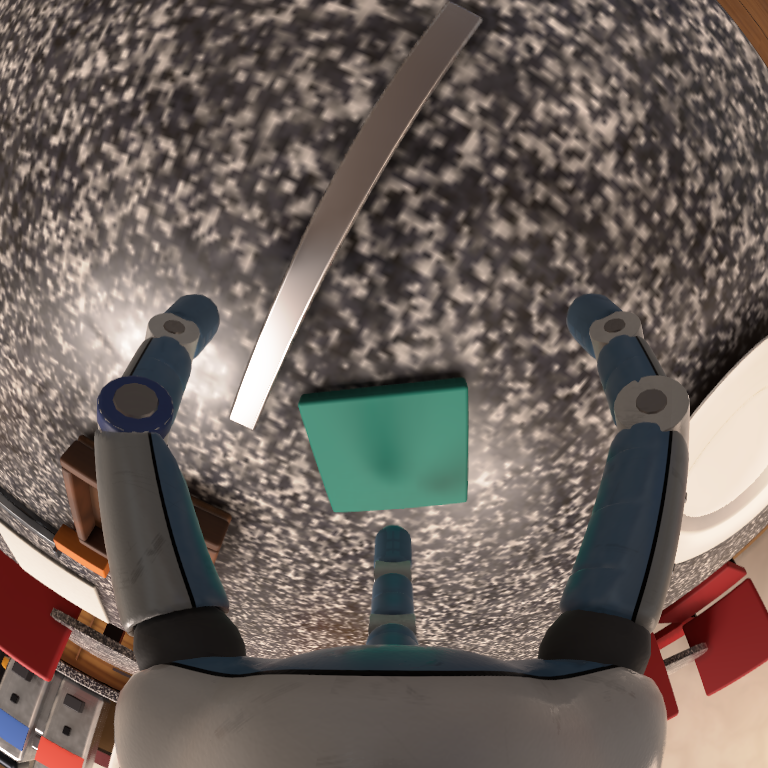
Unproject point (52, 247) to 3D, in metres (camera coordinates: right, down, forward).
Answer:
(-0.183, -0.075, 0.134)

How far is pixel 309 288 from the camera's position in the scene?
14.5cm

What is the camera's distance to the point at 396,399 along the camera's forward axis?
0.166 m

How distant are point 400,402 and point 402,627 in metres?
0.096

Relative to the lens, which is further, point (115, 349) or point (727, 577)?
point (727, 577)

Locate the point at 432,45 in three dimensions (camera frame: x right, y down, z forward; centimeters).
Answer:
(1.8, -12.4, 9.3)

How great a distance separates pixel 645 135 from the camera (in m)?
0.106

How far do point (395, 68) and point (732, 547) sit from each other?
1.936ft

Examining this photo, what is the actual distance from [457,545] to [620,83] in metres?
0.287

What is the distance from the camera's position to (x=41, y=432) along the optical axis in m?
0.204

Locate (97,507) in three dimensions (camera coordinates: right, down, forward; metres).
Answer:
(-0.246, 0.106, 0.235)

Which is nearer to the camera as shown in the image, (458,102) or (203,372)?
(458,102)

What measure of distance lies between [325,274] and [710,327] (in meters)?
0.211

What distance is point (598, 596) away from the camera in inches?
1.65

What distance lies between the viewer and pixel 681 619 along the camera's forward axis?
46.39 inches

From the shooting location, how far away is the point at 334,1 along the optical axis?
0.281ft

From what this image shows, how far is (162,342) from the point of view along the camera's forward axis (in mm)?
84

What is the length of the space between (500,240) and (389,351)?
6.9 centimetres

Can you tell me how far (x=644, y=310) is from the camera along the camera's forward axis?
0.148 metres

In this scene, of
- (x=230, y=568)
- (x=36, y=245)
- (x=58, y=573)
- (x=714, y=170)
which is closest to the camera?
(x=714, y=170)

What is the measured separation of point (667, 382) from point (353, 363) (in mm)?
130

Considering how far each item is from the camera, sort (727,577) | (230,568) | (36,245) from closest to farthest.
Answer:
(36,245), (230,568), (727,577)
